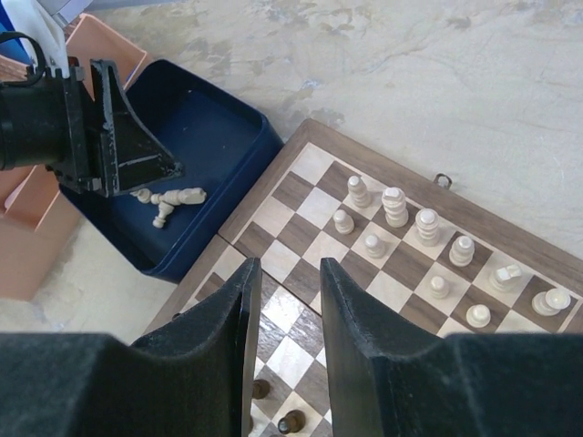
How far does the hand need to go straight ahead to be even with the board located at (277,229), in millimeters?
138 mm
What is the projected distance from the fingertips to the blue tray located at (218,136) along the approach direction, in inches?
10.8 in
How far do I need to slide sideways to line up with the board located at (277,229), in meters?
Left 0.014 m
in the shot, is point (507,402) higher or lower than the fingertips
Lower
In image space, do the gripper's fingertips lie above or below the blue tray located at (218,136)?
Below
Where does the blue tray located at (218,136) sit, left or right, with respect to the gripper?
Left
